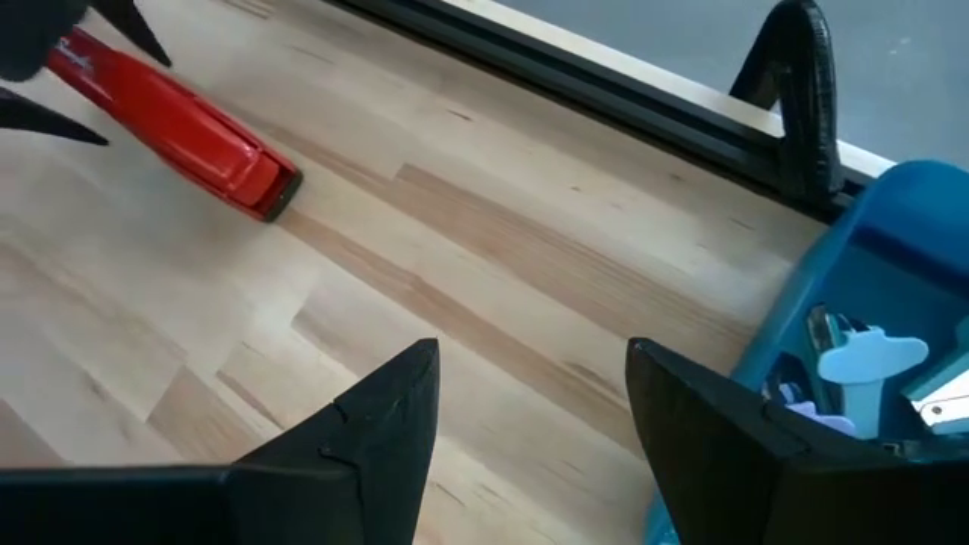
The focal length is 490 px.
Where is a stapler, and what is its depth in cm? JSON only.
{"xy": [168, 123], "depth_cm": 26.0}
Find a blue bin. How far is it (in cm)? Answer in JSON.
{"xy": [848, 288], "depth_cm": 22.3}
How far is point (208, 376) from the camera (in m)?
0.276
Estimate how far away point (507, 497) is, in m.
0.233
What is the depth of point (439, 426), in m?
0.246
